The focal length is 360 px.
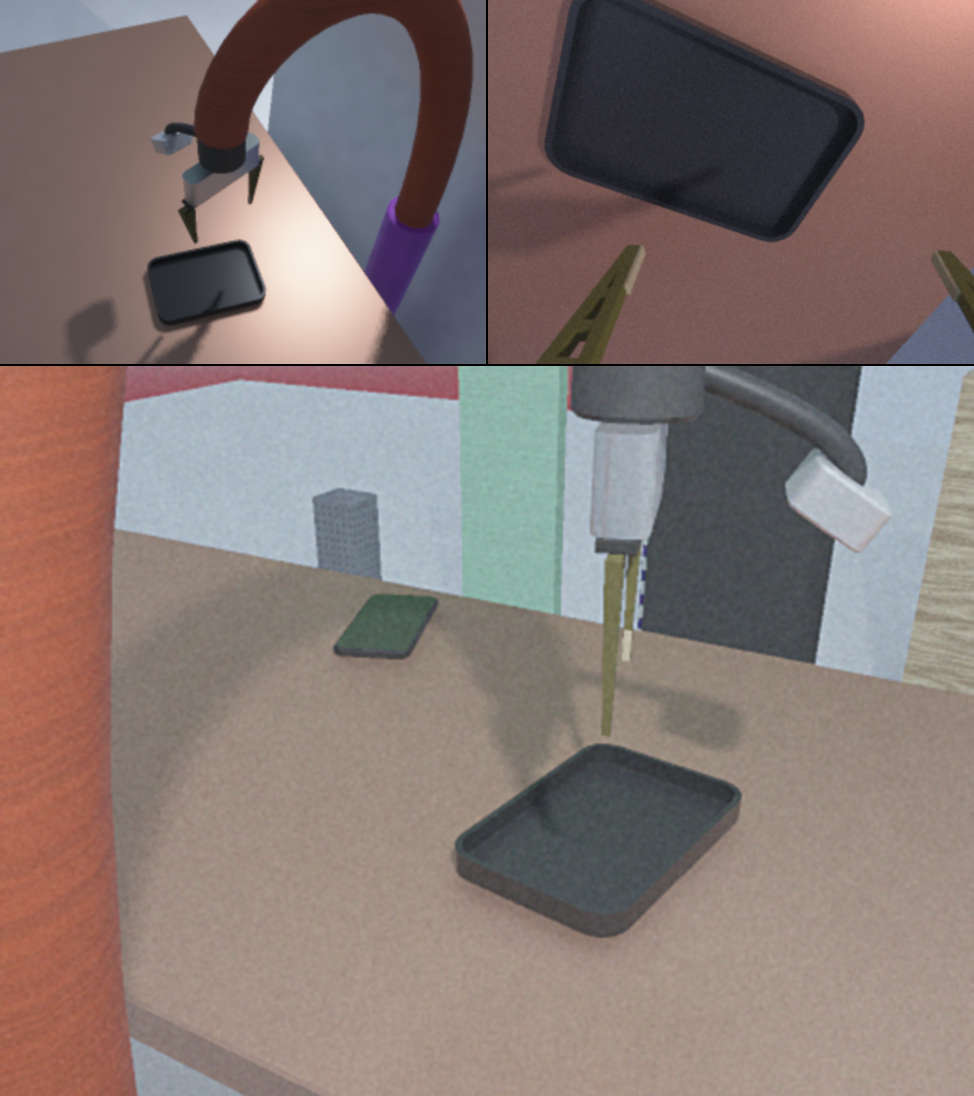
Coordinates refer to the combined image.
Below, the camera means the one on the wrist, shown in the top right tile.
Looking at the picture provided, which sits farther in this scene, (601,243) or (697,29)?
(601,243)

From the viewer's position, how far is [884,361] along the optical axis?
0.36 meters

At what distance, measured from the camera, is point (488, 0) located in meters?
0.19

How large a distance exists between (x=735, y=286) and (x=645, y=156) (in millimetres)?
139

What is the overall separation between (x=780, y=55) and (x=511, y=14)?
14.3 cm

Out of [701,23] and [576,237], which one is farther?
[576,237]

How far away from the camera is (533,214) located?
26.4cm

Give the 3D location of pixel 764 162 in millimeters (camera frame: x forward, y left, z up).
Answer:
(233, -22, 13)

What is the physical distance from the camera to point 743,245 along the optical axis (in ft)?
0.91

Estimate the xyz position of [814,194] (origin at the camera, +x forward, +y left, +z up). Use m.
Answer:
(0.232, -0.055, -0.008)

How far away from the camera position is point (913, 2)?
182mm

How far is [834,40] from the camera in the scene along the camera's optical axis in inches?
7.63

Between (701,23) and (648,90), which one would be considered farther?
(648,90)

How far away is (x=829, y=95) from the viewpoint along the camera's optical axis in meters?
0.20

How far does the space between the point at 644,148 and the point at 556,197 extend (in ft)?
0.26

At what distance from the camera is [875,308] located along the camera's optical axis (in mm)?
317

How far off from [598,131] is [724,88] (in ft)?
0.27
